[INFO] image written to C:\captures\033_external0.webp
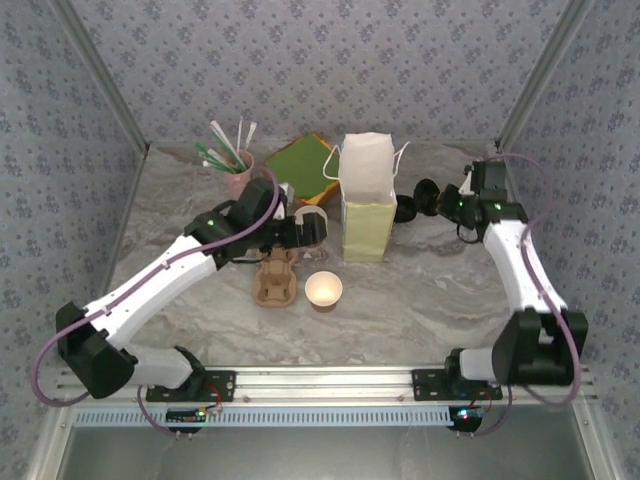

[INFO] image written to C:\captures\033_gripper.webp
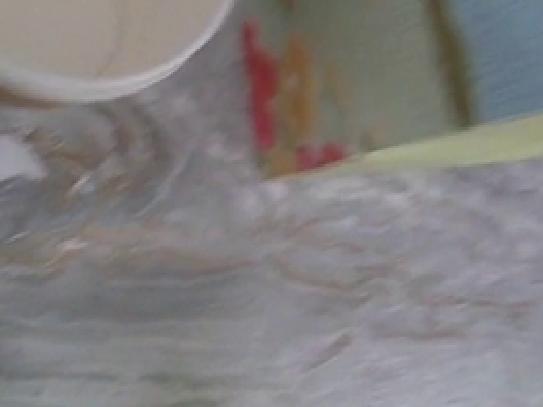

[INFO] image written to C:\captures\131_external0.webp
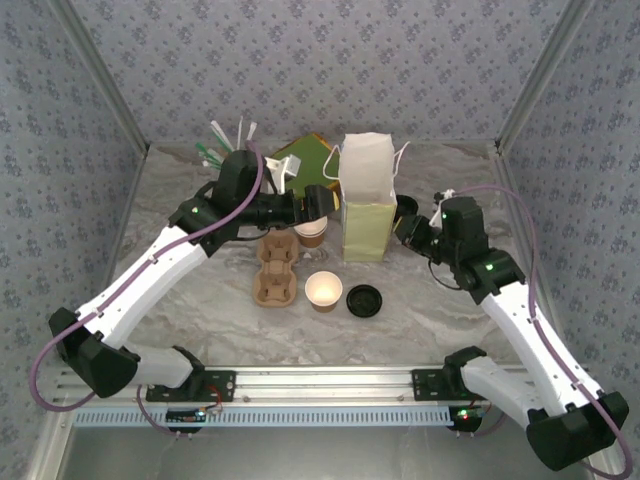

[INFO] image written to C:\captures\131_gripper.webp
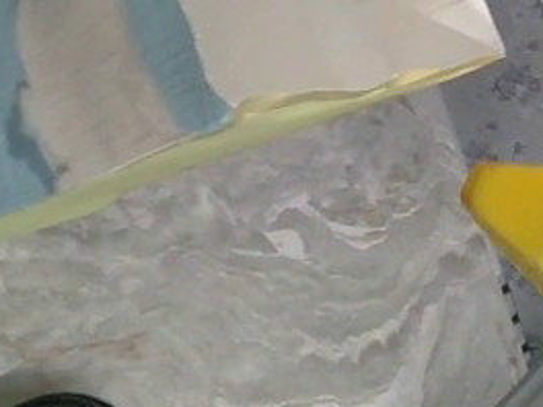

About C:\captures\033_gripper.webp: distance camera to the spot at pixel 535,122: 20.0 cm.
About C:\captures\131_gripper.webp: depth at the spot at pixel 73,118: 19.3 cm.
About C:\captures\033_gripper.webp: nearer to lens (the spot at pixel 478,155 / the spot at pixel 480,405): The spot at pixel 478,155.
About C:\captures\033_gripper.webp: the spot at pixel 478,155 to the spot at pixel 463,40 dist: 9.5 cm.
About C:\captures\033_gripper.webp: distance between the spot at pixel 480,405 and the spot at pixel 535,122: 21.2 cm.
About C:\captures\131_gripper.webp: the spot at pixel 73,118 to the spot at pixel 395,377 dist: 43.6 cm.
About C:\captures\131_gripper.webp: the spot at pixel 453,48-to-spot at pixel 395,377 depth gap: 36.5 cm.
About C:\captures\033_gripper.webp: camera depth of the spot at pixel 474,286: 37.8 cm.
